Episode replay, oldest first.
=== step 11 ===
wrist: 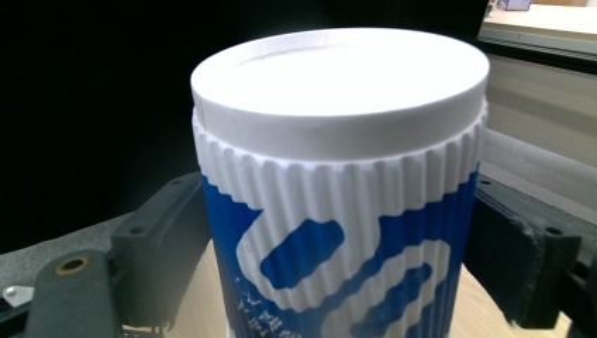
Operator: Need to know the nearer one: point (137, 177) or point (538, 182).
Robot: Point (137, 177).
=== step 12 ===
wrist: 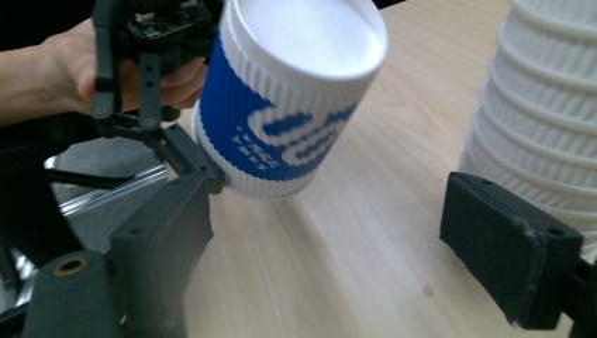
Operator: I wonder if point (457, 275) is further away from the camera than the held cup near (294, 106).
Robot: Yes.
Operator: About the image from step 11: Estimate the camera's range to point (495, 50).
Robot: 4 feet.
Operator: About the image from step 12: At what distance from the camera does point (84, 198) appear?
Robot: 4 feet.
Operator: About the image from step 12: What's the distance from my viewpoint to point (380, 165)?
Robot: 1 foot.
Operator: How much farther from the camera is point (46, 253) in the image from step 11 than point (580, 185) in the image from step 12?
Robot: 4 feet.
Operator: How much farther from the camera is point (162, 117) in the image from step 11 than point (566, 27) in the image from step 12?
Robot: 3 feet.
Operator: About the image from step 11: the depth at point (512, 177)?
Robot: 5 feet.
